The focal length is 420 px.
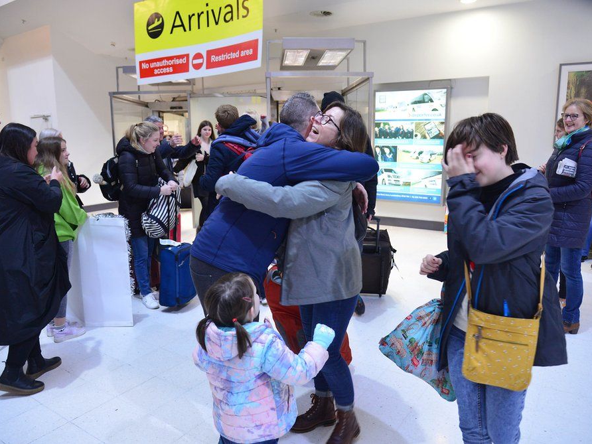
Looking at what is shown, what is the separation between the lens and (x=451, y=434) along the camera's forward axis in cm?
208

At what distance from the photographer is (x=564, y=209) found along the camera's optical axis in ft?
10.1

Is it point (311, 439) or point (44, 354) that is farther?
point (44, 354)

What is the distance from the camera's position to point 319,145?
1516 mm

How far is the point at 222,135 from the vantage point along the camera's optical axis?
102 inches

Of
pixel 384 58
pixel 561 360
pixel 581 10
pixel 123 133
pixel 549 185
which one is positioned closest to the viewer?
pixel 561 360

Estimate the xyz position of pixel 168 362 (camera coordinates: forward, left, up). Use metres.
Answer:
(2.81, 0.86, -0.94)

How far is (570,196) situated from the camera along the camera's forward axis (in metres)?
2.97

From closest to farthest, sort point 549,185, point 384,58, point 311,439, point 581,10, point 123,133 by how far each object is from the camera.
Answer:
1. point 311,439
2. point 549,185
3. point 581,10
4. point 384,58
5. point 123,133

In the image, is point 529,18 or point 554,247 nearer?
point 554,247

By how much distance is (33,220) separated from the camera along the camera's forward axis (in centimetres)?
235

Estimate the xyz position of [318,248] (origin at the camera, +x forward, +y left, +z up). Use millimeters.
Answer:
(1605, -85, -101)

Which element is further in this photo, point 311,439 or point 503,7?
point 503,7

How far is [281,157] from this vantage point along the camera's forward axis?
151 centimetres

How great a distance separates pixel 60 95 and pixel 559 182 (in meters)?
8.41

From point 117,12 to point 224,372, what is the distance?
6.64m

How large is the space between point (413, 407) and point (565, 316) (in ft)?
5.67

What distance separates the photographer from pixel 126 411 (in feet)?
7.47

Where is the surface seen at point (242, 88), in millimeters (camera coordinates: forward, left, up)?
(8518, 1088, 2714)

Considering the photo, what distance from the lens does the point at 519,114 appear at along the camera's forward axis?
595 cm

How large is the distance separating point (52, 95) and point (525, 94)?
8.15 meters

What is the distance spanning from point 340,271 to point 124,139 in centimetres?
265

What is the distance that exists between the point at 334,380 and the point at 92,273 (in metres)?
2.27
